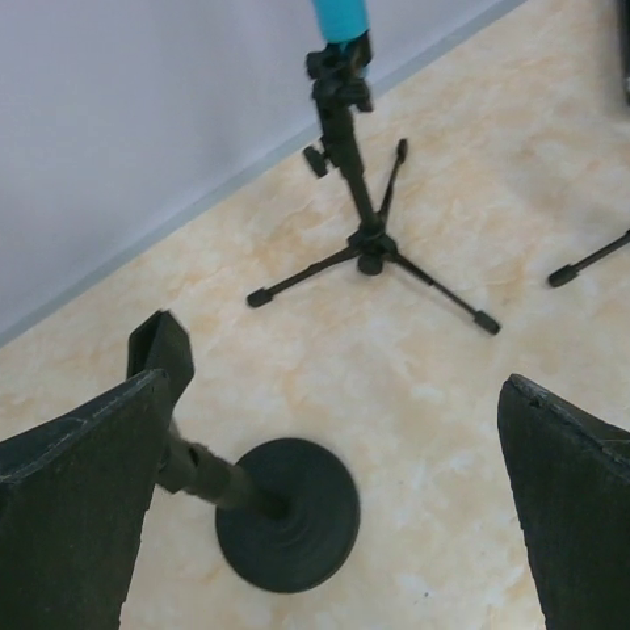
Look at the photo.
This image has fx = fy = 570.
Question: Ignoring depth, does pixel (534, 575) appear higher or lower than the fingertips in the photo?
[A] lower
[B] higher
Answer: [A]

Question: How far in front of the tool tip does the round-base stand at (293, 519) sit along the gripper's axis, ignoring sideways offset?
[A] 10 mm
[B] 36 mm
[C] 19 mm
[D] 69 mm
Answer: [D]

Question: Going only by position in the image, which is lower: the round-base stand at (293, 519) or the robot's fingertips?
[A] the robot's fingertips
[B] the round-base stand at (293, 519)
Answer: [B]

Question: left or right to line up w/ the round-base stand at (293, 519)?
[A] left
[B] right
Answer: [A]

